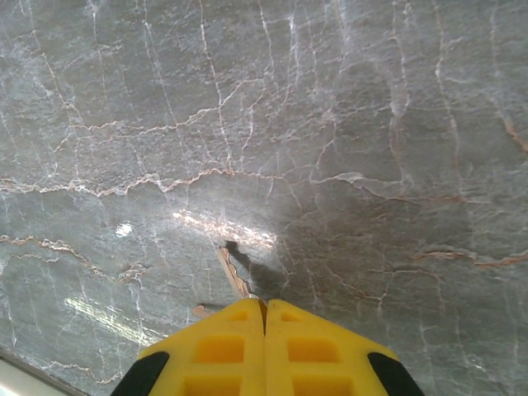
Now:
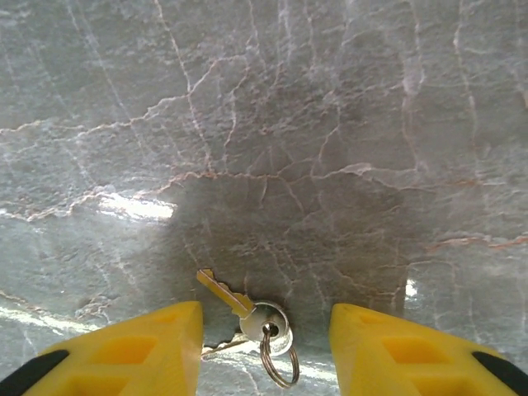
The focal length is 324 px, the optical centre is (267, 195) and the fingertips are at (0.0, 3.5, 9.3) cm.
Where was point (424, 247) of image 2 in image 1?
[410, 256]
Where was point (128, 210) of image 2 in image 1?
[166, 195]
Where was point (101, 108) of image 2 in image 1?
[157, 114]
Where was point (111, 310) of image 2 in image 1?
[144, 277]
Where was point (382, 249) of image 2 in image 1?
[370, 253]
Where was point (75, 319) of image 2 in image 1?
[118, 281]
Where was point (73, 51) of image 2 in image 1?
[144, 73]
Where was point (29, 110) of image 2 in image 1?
[110, 114]
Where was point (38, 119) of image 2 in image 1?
[115, 120]
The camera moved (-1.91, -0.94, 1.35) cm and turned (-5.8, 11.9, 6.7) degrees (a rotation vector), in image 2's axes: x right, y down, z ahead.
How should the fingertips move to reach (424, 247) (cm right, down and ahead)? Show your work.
Same point in image 1: (410, 256)
Lens distortion: small
Corrected for the turn = (410, 256) rotated by (5.8, -11.9, -6.7) degrees = (338, 208)
Shift in x = 338 − 424 = -86 px
Pixels from centre = 338 − 267 = 71 px
Depth = (focal length × move right − pixels from centre × move ahead) ÷ shift = (324 × (-1.91) − 71 × 1.35) ÷ (-86) = (-618.84 − 95.85) ÷ (-86) = -714.69 ÷ (-86) = 8.3 cm
Right of the camera = (x − centre x) × depth ÷ focal length = (424 − 267) × 8.3 ÷ 324 = 4.0 cm
Down from the camera = (y − centre y) × depth ÷ focal length = (247 − 195) × 8.3 ÷ 324 = 1.3 cm
Offset = (right, down, depth) − fingertips = (4.0, 1.3, 8.3) − (0.0, 3.5, 9.3) = (4.0, -2.2, -1.0) cm
Between the fingers? no
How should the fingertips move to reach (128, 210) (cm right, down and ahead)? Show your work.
Same point in image 1: (166, 195)
Lens distortion: small
Corrected for the turn = (166, 195) rotated by (5.8, -11.9, -6.7) degrees = (84, 178)
Shift in x = 84 − 128 = -44 px
Pixels from centre = 84 − 267 = -183 px
Depth = (focal length × move right − pixels from centre × move ahead) ÷ shift = (324 × (-1.91) − (-183) × 1.35) ÷ (-44) = (-618.84 − (-247.05)) ÷ (-44) = -371.79 ÷ (-44) = 8.4 cm
Right of the camera = (x − centre x) × depth ÷ focal length = (128 − 267) × 8.4 ÷ 324 = -3.6 cm
Down from the camera = (y − centre y) × depth ÷ focal length = (210 − 195) × 8.4 ÷ 324 = 0.4 cm
Offset = (right, down, depth) − fingertips = (-3.6, 0.4, 8.4) − (0.0, 3.5, 9.3) = (-3.6, -3.1, -0.9) cm
Between the fingers? no
